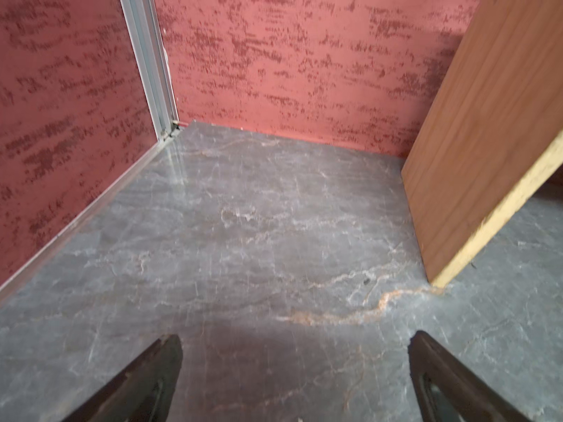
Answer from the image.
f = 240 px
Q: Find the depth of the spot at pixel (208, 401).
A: approximately 15.8cm
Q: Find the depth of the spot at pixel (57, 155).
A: approximately 28.8cm
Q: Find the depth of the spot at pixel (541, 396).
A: approximately 17.0cm
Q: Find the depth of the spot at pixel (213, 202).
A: approximately 29.3cm
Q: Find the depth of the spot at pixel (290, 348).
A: approximately 18.3cm
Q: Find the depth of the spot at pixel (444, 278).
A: approximately 22.2cm
